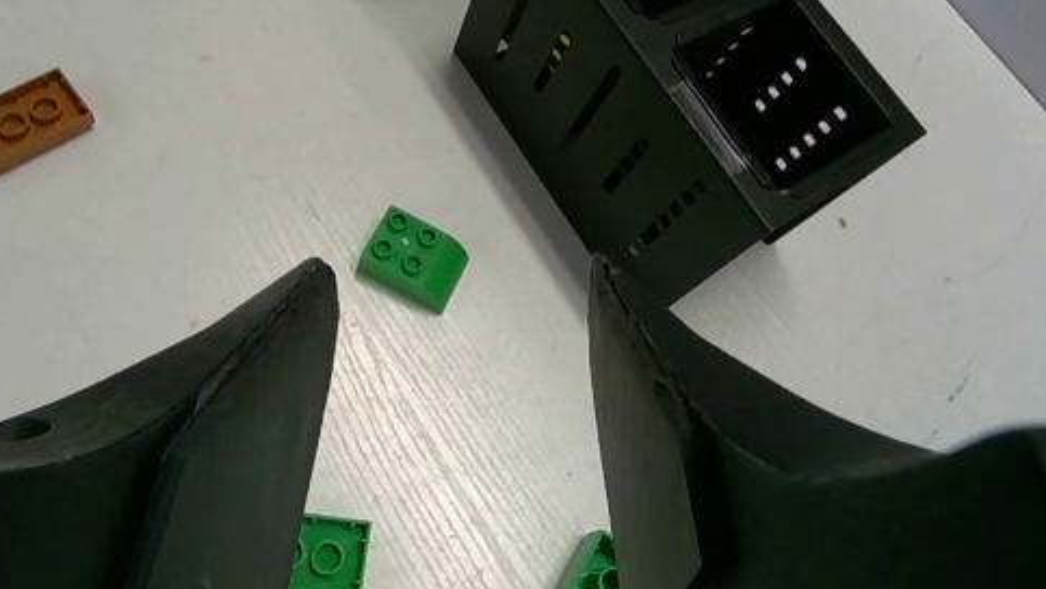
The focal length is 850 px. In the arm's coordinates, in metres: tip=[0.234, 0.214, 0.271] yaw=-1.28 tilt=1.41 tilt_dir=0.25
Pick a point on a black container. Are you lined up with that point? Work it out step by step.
Black container: pixel (681, 92)
Where the gripper would land if lowered straight down: (326, 509)
Error right in the image ≈ 0.116 m
Error up in the image ≈ 0.149 m
Image right, in the arm's axes = (cos(yaw), sin(yaw)) = (cos(-1.28), sin(-1.28)) = (0.287, -0.958)
Image up, in the arm's axes = (-sin(yaw), cos(yaw)) = (0.958, 0.287)
Move = error right × image right + error up × image up = 0.116 × (0.287, -0.958) + 0.149 × (0.958, 0.287) = (0.176, -0.068) m
Goal = tip + move = (0.234, 0.214) + (0.176, -0.068) = (0.410, 0.146) m
Length of the move = √(0.176² + (-0.068)²) = 0.189 m
Lined up (within 0.02 m)? 0.189 ≥ 0.02, so no
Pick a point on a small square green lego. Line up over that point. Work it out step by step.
Small square green lego: pixel (412, 258)
Where the gripper would land if lowered straight down: (326, 509)
Error right in the image ≈ 0.027 m
Error up in the image ≈ 0.113 m
Image right, in the arm's axes = (cos(yaw), sin(yaw)) = (cos(-1.28), sin(-1.28)) = (0.287, -0.958)
Image up, in the arm's axes = (-sin(yaw), cos(yaw)) = (0.958, 0.287)
Move = error right × image right + error up × image up = 0.027 × (0.287, -0.958) + 0.113 × (0.958, 0.287) = (0.116, 0.007) m
Goal = tip + move = (0.234, 0.214) + (0.116, 0.007) = (0.350, 0.221) m
Length of the move = √(0.116² + 0.007²) = 0.116 m
Already lined up (within 0.02 m)? 0.116 ≥ 0.02, so no
